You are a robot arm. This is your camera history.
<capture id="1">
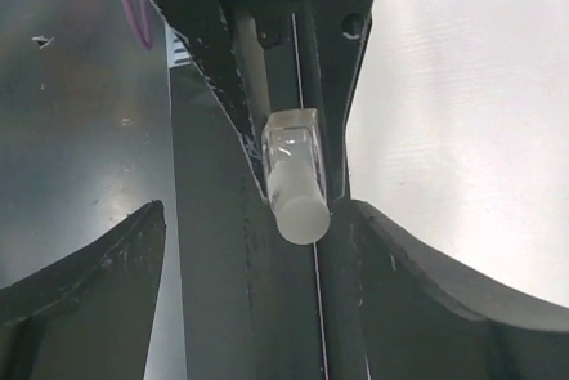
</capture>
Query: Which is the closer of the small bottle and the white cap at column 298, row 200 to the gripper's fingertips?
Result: the white cap
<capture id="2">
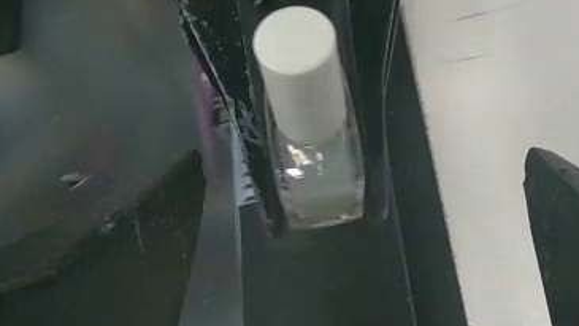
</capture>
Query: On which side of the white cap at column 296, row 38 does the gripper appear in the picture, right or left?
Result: right
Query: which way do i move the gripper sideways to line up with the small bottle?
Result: left
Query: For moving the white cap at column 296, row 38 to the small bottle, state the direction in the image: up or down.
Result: down
